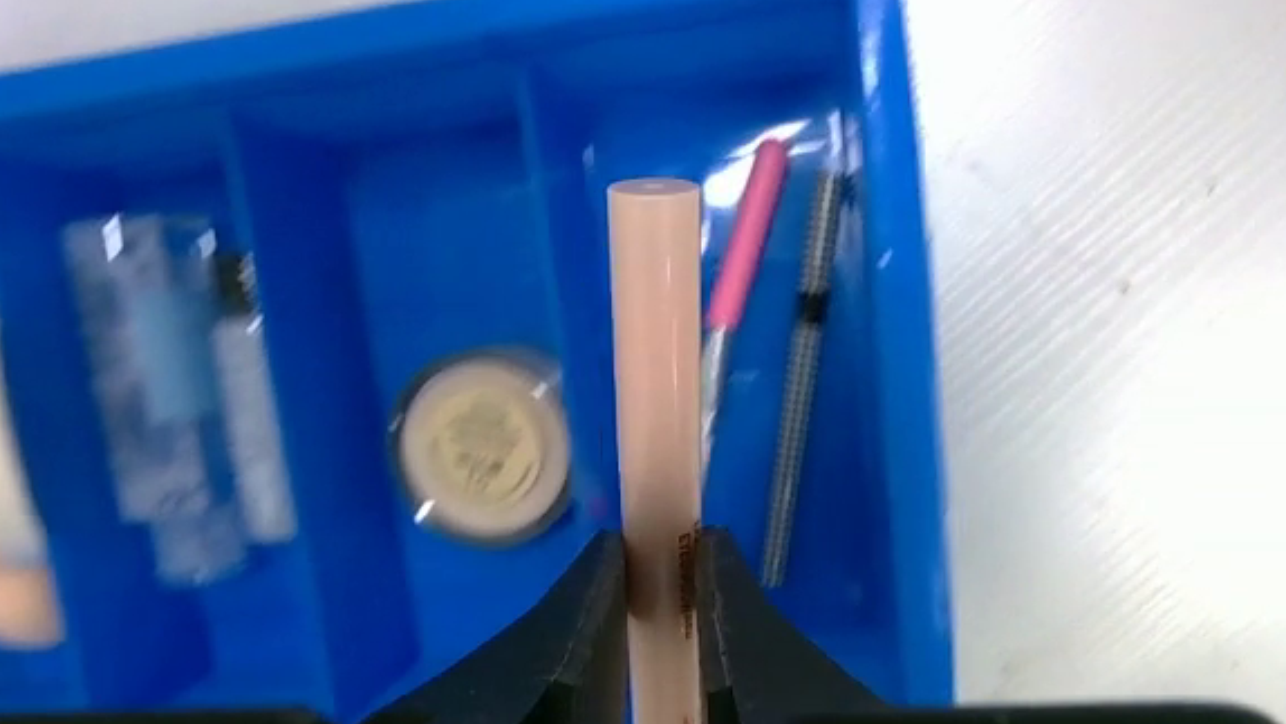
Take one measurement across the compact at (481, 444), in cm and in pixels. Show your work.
True size ≈ 5.8 cm
Endpoints: (481, 353), (481, 543)
Apparent size = 543 - 353 = 190 px
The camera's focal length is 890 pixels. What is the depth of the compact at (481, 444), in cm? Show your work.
Depth = focal length * true size / apparent size = 890 * 5.8 / 190 = 27.2 cm
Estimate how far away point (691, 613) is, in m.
0.153
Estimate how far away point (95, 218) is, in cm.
28.3
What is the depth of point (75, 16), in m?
0.292
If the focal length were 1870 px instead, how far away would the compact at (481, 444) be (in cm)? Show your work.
Depth = focal length * true size / apparent size = 1870 * 5.8 / 190 = 57.1 cm
